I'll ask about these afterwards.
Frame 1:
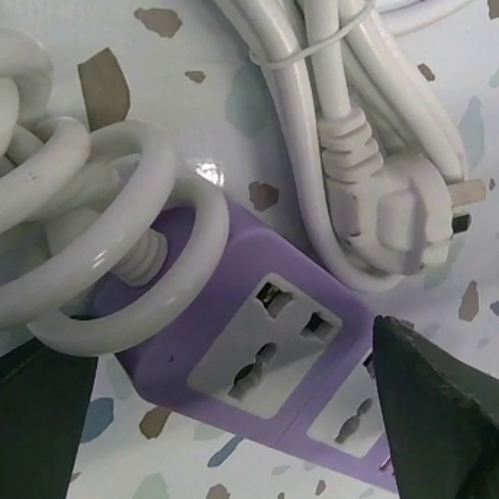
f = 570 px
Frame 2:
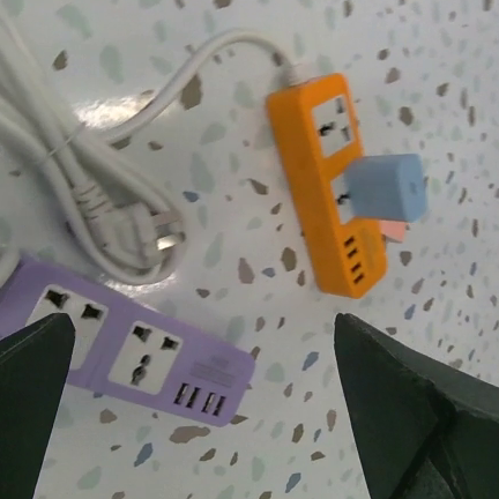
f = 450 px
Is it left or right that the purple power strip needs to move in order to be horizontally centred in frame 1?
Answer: right
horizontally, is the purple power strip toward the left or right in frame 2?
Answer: left
